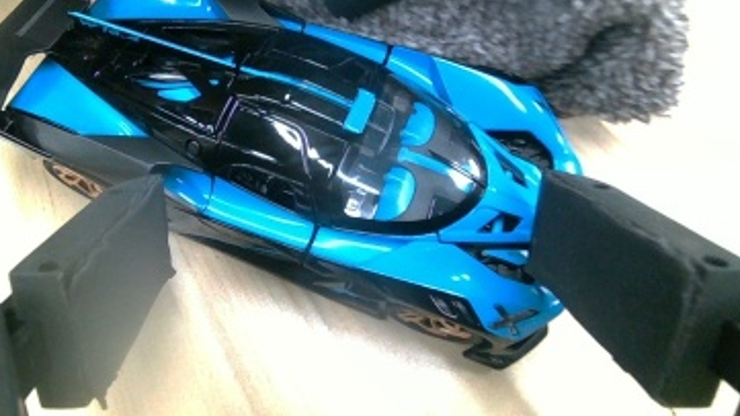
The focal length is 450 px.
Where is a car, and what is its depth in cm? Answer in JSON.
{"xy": [349, 154], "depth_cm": 9.6}
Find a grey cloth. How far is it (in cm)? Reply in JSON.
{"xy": [546, 1], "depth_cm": 10.0}
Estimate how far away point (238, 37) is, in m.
0.11
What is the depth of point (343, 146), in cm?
9.6
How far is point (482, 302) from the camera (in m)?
0.09
